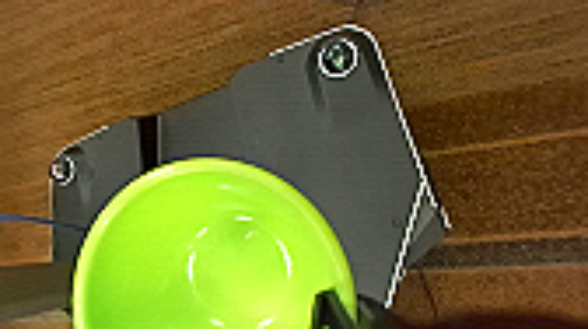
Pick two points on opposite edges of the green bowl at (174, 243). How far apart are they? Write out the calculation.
Physical span ≈ 12.1 cm
Endpoints: (82, 243), (337, 243)
Span in pixels = 337 - 82 = 255 px
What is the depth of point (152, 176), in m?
0.148
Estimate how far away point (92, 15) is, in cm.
90.9
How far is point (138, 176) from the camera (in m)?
0.538
